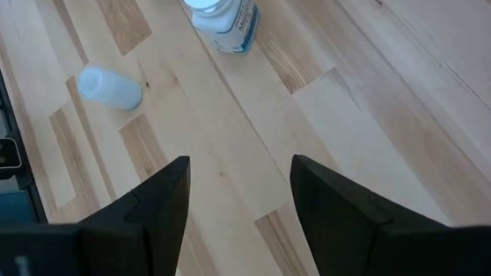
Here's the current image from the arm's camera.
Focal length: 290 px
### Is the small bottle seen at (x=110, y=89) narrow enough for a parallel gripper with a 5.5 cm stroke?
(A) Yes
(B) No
A

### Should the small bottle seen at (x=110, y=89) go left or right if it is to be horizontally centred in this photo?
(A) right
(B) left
A

